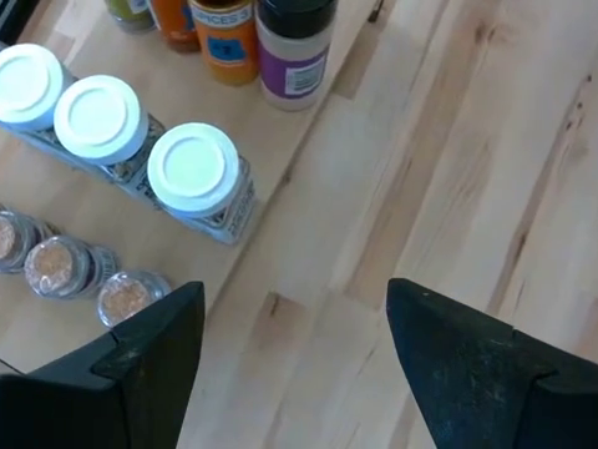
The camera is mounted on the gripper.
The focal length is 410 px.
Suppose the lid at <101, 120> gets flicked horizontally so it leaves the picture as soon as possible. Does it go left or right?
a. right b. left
b
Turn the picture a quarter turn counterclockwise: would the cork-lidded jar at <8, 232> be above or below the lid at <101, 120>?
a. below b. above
a
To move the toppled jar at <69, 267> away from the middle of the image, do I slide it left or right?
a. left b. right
a
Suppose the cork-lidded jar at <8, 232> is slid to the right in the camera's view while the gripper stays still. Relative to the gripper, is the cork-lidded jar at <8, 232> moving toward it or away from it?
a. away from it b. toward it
b
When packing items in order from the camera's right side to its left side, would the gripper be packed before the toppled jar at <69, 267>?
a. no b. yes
b
